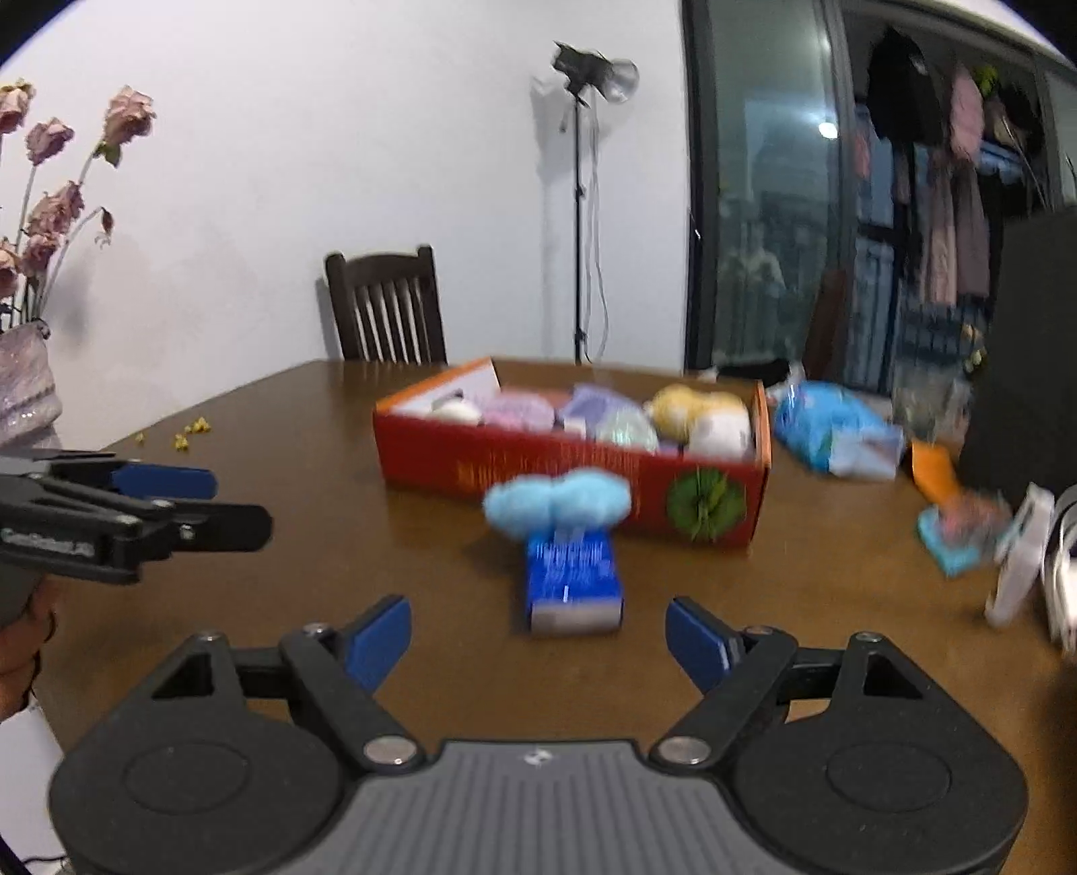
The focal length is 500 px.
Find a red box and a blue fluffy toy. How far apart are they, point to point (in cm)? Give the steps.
Red box: pixel (697, 499), depth ≈ 32.9 cm
Blue fluffy toy: pixel (589, 499), depth ≈ 30.0 cm
Offset across the image ≈ 7.7 cm
Depth offset = 32.9 - 30.0 = 2.9 cm
Straight-line distance = sqrt(offset across the image^2 + depth offset^2) = sqrt(7.7^2 + 2.9^2) = 8.2 cm
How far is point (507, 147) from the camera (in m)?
1.50
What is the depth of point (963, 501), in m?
0.33
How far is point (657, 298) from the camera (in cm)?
182.1
